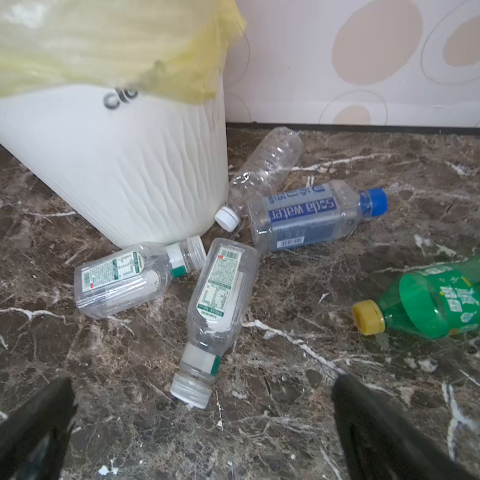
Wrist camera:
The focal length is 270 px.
I want to know the distance between the gripper fingertips and the round cream-white ribbed plastic bin at (110, 166).
A. 19 cm B. 34 cm C. 6 cm D. 11 cm
Answer: A. 19 cm
Q: how far are the fingertips from the green-and-white label at (219, 299)?
A. 9 cm B. 19 cm
Answer: B. 19 cm
Current distance from fingertips to the matching flat bottle at (119, 278)?
A. 15 cm B. 10 cm C. 6 cm D. 24 cm
Answer: D. 24 cm
Camera-to-green yellow-capped bottle at (460, 299) range?
A. 24 cm B. 12 cm C. 46 cm D. 89 cm
Answer: A. 24 cm
Does the end effector have to travel left to line up with the green yellow-capped bottle at (460, 299)?
A. Yes B. No
Answer: B. No
